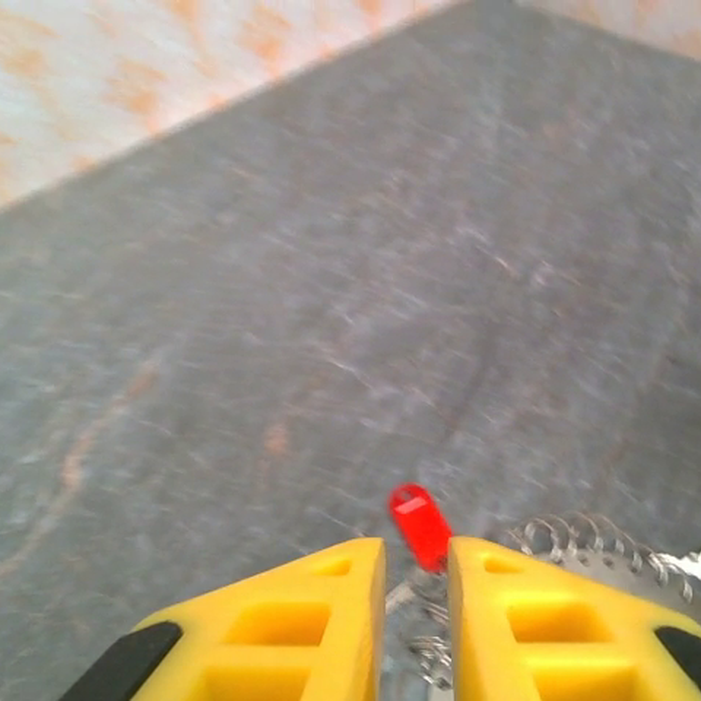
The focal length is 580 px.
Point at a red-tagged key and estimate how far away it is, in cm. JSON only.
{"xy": [421, 523], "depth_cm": 28.4}
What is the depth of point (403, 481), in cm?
30.3
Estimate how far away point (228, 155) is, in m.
0.504
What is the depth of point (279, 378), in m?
0.348
